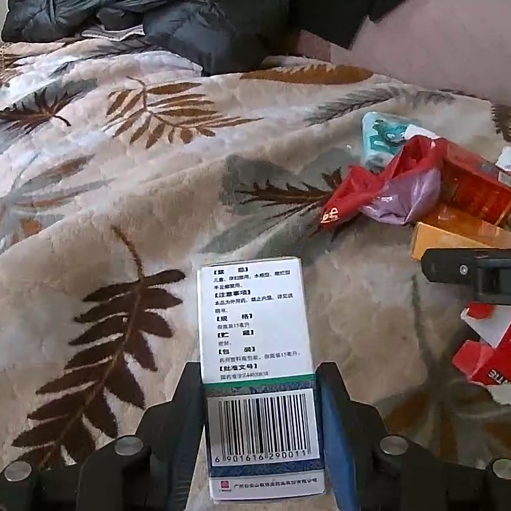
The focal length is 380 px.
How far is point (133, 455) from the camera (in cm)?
7.0
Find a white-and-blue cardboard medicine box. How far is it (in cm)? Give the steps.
Position in the image: (257, 352)
Edge pixels: (202, 383), (317, 376)
Apparent span = sqrt((317 - 202)^2 + (383 - 376)^2) = 115 px
Actual span: about 3.4 cm
Distance = focal length * actual span / apparent span = 380 * 3.4 / 115 = 11.2 cm
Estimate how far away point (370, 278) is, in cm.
21.5
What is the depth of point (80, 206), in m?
0.264
